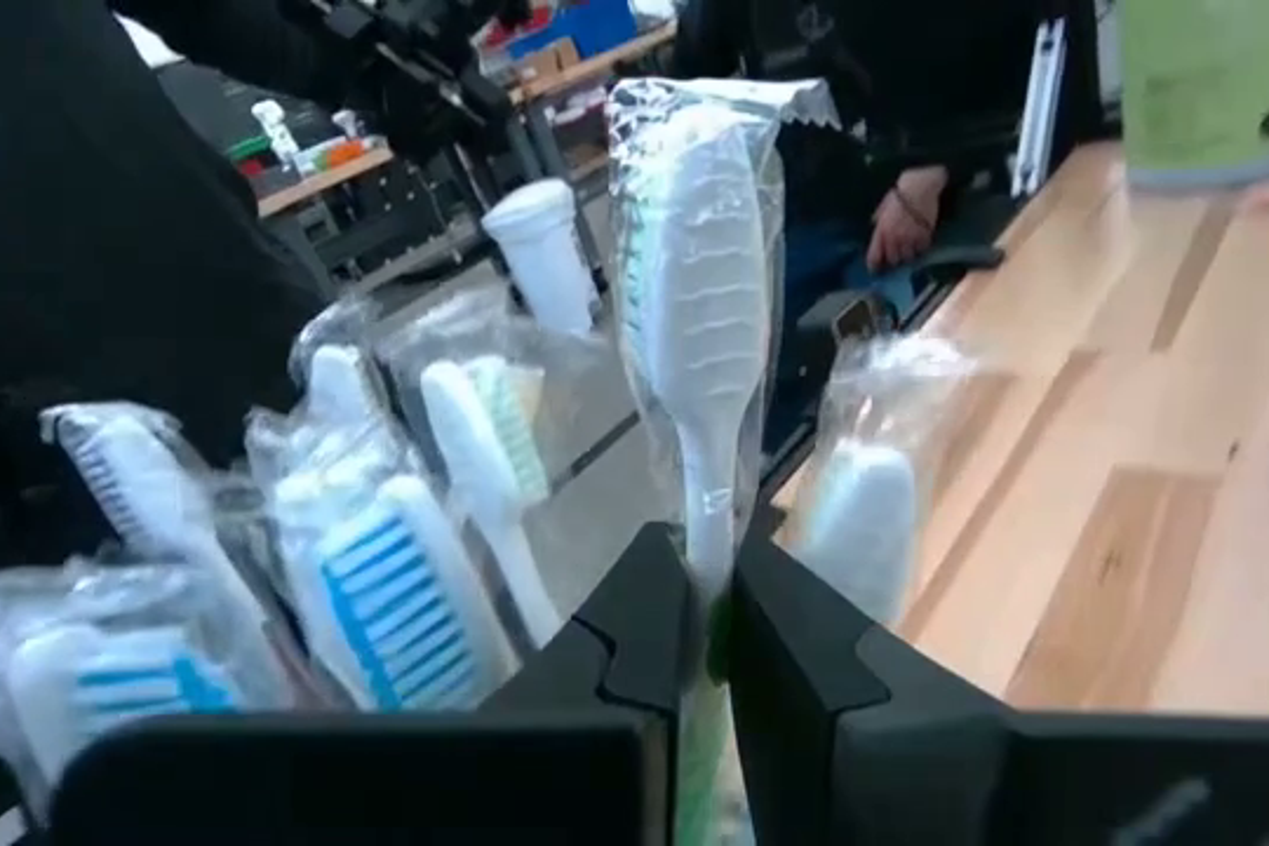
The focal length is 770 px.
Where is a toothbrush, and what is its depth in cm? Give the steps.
Pixel: (854, 541)
Opposite edges: (803, 511), (914, 543)
Size in pixels = sqrt((914 - 803)^2 + (543 - 511)^2) = 116 px
Real size ≈ 1.5 cm
Distance from the camera = focal length * real size / size in pixels = 770 * 1.5 / 116 = 10.0 cm
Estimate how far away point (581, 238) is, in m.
3.330
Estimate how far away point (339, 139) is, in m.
3.013
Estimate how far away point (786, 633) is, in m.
0.071
